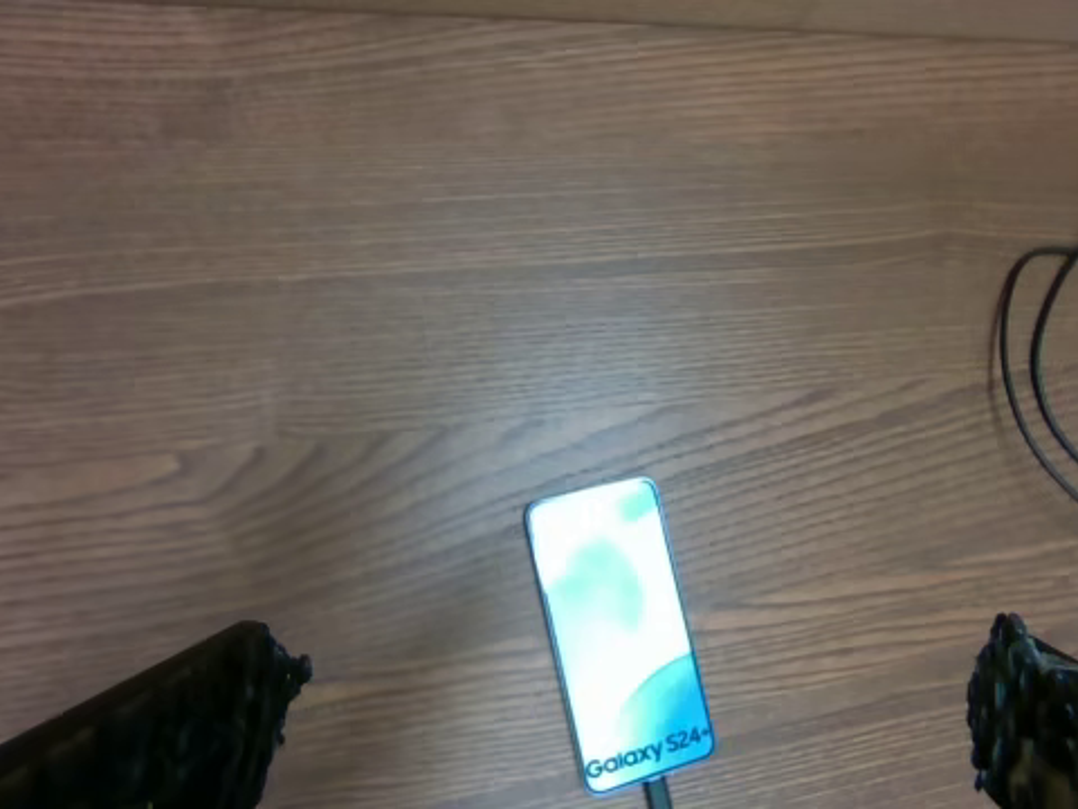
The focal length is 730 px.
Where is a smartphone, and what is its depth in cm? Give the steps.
Pixel: (641, 722)
Endpoints: (555, 649), (684, 620)
Size in pixels = √((684 - 555)² + (649 - 620)²) = 132 px
True size ≈ 7.3 cm
Distance = focal length · true size / size in pixels = 730 · 7.3 / 132 = 40.4 cm
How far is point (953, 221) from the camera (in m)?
0.516
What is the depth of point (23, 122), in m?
0.377
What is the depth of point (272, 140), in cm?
40.7
